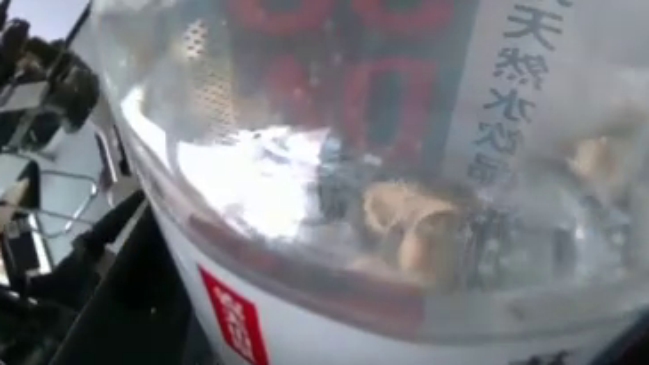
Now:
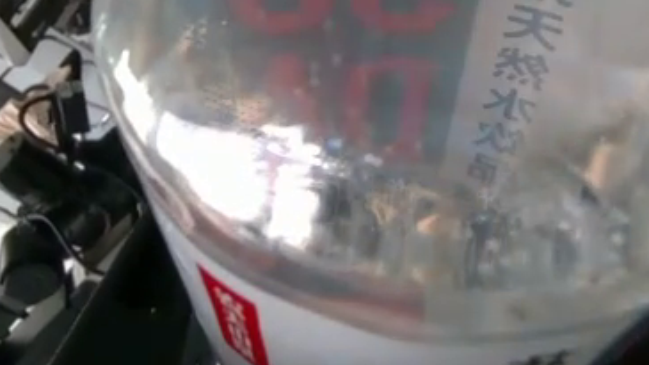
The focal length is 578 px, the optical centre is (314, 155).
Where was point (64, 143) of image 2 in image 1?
[15, 281]
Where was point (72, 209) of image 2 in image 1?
[25, 347]
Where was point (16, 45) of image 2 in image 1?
out of view
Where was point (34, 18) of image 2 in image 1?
out of view
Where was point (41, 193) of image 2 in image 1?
out of view
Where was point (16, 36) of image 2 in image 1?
out of view
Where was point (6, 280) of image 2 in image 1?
out of view
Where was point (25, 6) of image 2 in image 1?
out of view
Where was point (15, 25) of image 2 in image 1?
out of view
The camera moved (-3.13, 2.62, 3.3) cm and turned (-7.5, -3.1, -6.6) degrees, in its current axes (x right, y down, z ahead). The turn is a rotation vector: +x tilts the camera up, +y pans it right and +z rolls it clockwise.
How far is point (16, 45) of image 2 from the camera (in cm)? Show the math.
Match in image 1: out of view, so can't triangulate
Depth by eye ≈ 139.4 cm
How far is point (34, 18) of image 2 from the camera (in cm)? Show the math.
Match in image 1: out of view, so can't triangulate
Depth by eye ≈ 143.2 cm
